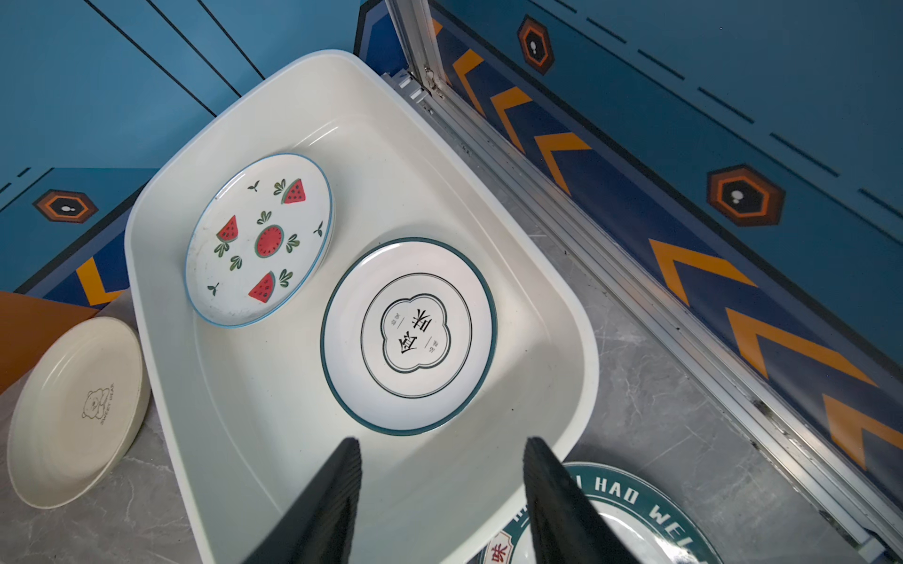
I need to move sideways to line up with the thin-rimmed plate located at [660, 535], and the move is 166 mm right.
To line the gripper up with the thin-rimmed plate located at [660, 535] in its own frame, it must move 183 mm down.
Along where the gripper points, the separation between its tips and the thin-rimmed plate located at [660, 535] is 65 mm.
